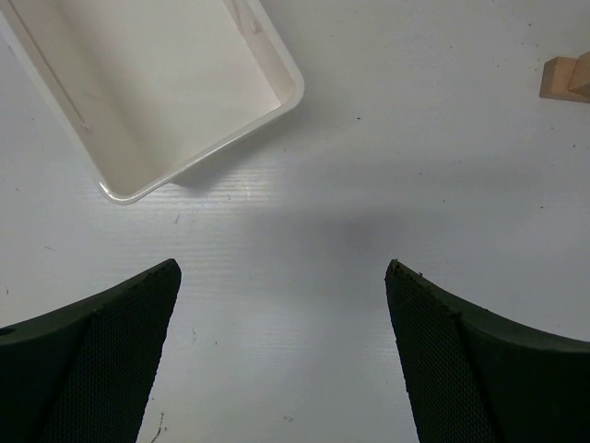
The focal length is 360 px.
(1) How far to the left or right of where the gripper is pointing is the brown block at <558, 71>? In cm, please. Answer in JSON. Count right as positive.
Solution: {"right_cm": 22.4}
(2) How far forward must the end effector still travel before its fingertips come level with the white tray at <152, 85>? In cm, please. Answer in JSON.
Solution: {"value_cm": 20.1}
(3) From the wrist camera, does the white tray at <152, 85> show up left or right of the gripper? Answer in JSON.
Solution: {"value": "left"}
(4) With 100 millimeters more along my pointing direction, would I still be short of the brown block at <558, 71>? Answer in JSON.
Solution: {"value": true}
